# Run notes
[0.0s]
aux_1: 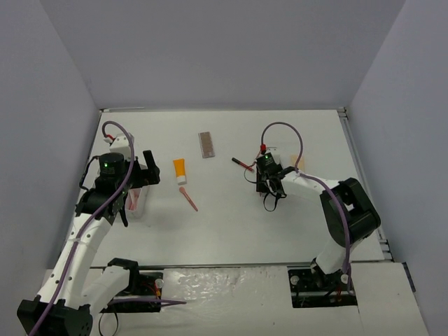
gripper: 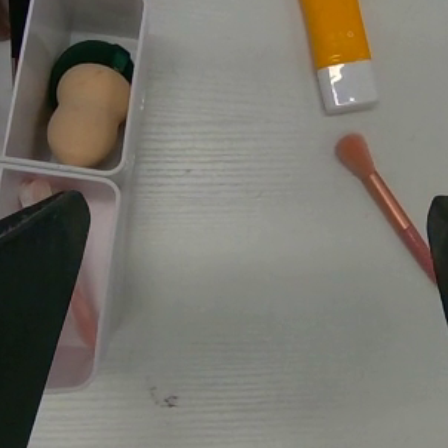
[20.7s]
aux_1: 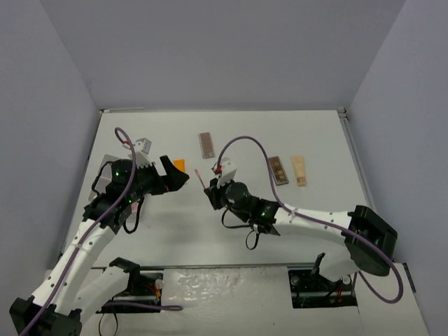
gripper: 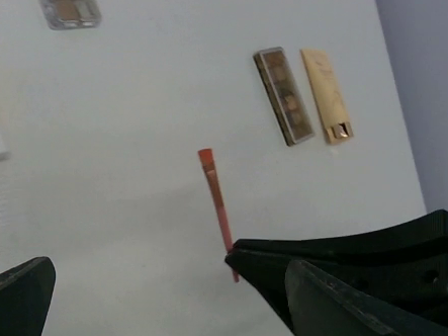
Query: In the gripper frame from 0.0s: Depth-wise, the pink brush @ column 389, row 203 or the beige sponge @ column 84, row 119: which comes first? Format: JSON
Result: {"estimate": "beige sponge"}
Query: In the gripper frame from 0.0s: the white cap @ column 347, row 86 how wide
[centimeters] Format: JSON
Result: {"estimate_cm": 3.3}
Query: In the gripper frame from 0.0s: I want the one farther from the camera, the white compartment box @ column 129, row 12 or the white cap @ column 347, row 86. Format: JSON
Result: {"estimate": "white cap"}
